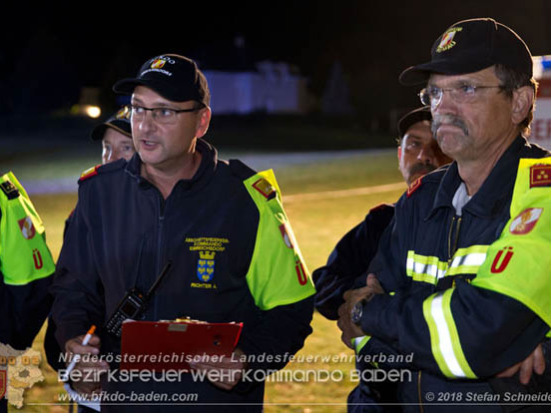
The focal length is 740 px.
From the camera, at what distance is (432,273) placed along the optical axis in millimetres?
3013

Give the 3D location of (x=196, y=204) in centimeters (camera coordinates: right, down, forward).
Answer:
(-37, -1, 346)

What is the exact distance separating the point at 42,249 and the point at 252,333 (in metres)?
1.27

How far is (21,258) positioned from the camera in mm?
3732

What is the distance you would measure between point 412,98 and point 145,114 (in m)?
66.3

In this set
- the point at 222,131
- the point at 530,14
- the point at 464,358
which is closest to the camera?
the point at 464,358

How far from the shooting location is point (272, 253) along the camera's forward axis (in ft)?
11.4

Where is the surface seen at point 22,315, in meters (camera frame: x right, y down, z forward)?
(-1.31, 0.57, 3.81)

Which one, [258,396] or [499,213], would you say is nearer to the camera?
[499,213]

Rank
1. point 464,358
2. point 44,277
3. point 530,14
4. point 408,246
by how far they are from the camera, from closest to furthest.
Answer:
point 464,358, point 408,246, point 44,277, point 530,14

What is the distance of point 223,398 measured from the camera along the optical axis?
3375 mm

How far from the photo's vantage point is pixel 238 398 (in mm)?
3397

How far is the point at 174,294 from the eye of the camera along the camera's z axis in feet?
11.0

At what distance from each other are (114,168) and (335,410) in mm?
3312

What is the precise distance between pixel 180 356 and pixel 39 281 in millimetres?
1147

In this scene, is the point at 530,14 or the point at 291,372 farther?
the point at 530,14

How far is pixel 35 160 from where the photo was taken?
3078cm

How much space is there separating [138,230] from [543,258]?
1770 mm

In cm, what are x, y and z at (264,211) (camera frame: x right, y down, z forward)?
(-5, 3, 352)

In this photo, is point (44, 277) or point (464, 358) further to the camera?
point (44, 277)

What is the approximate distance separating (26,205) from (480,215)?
2324mm

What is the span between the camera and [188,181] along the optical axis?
3.44 meters

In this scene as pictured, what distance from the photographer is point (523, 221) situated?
8.80 ft
